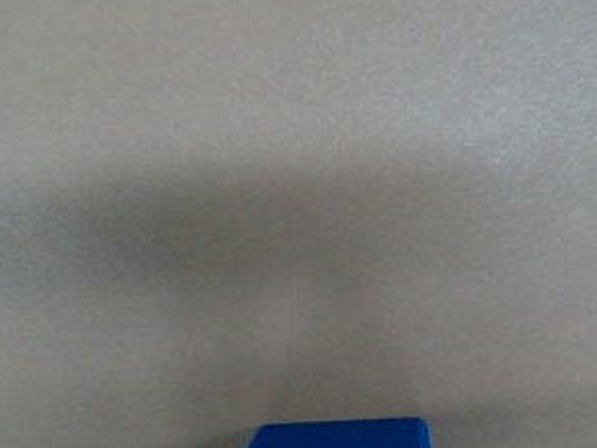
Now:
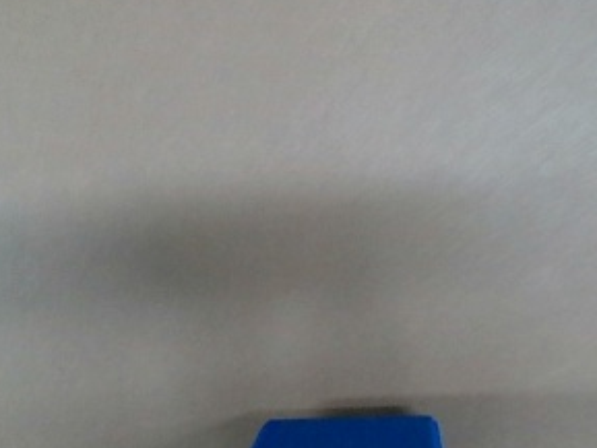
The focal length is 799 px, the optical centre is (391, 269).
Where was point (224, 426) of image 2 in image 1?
[218, 420]
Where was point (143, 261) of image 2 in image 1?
[128, 240]
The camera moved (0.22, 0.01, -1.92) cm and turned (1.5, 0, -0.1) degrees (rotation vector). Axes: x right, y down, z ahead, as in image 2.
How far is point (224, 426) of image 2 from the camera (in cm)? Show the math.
In image 1: (218, 420)
Lens distortion: small
Corrected for the turn = (218, 420) rotated by (-1.5, 0, 0.1) degrees = (217, 441)
Shift in y = 441 - 426 = 15 px
Pixels from centre = 441 - 269 = 172 px
Depth = (focal length * move down - pixels from centre * move ahead) / shift = (799 * 0.01 - 172 * (-1.92)) / 15 = (7.99 - (-330.24)) / 15 = 338.23 / 15 = 22.5 cm
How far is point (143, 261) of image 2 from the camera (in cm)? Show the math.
In image 1: (128, 240)
Lens distortion: small
Corrected for the turn = (128, 240) rotated by (-1.5, 0, 0.1) degrees = (128, 260)
Shift in x = 128 - 143 = -15 px
Pixels from centre = 128 - 391 = -263 px
Depth = (focal length * move right - pixels from centre * move ahead) / shift = (799 * 0.22 - (-263) * (-1.92)) / (-15) = (175.78 - 504.96) / (-15) = -329.18 / (-15) = 21.9 cm
